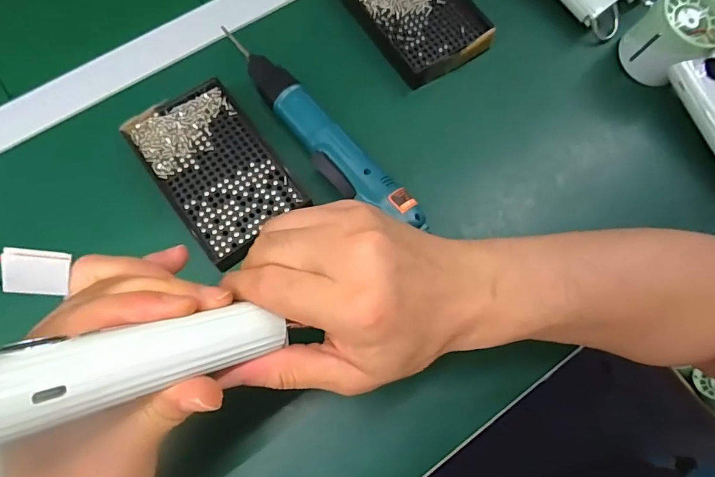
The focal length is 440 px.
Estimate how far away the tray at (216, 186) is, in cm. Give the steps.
Edge pixels: (135, 115), (243, 258)
Actual size ≈ 14.1 cm
Apparent size = √((243 - 135)² + (258 - 115)²) = 179 px
Distance from the camera = focal length × actual size / apparent size = 440 × 14.1 / 179 = 34.7 cm
